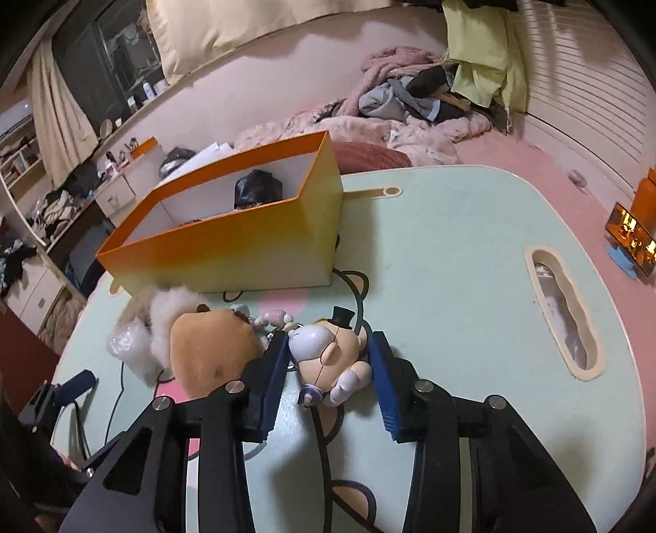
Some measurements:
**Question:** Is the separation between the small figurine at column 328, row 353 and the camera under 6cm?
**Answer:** Nope

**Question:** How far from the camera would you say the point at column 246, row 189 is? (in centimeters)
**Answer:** Depth: 19.3cm.

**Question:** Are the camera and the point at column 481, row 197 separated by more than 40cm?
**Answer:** Nope

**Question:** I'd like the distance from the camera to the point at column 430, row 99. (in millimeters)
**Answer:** 616mm.

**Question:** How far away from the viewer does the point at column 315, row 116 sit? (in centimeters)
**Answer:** 88.0cm.

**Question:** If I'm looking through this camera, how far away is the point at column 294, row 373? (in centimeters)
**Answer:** 12.8cm or so.

